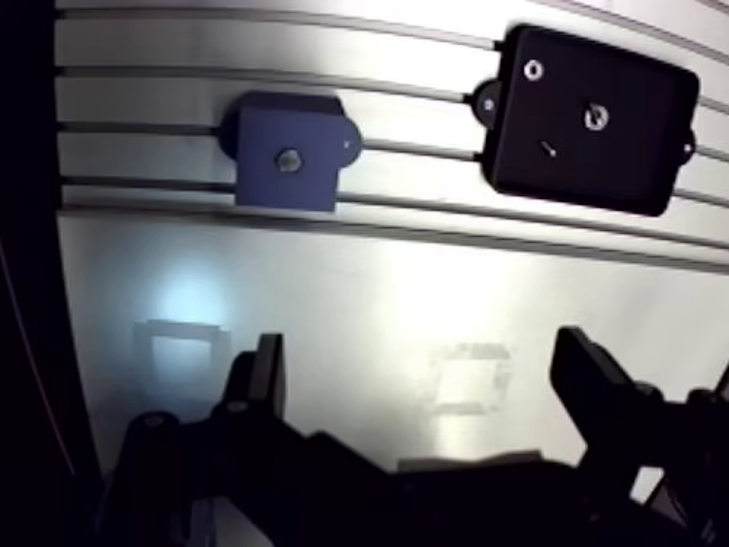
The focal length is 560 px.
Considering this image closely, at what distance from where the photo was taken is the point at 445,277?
52.1 cm

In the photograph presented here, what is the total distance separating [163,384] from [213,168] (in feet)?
0.784

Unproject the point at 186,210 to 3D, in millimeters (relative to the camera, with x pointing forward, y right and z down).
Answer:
(474, -156, -56)

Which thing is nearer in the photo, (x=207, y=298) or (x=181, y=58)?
(x=181, y=58)

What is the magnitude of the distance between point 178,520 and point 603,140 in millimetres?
493

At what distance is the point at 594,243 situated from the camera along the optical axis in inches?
20.93

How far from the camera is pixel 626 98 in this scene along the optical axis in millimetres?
459

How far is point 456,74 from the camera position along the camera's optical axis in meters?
0.440

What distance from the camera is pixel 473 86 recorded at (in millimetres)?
446

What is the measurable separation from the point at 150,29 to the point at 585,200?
41.2 cm

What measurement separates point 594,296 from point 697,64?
0.262 m

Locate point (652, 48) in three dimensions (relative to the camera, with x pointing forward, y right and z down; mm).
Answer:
(439, 271, -207)

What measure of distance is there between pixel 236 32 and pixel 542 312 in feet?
1.282

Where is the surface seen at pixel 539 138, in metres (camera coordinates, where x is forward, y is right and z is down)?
(0.471, 0.156, -0.119)

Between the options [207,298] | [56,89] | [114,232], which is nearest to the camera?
[56,89]

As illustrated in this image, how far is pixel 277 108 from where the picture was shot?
1.241 ft

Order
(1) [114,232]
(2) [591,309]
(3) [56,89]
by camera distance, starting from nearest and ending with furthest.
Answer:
(3) [56,89]
(1) [114,232]
(2) [591,309]

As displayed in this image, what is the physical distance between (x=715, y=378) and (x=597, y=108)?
1.393ft

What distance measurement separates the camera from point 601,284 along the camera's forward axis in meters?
0.542

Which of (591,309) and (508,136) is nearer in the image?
(508,136)

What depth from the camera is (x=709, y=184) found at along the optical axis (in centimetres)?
51.1

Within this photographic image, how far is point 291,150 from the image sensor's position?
386mm

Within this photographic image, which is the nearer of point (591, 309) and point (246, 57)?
point (246, 57)
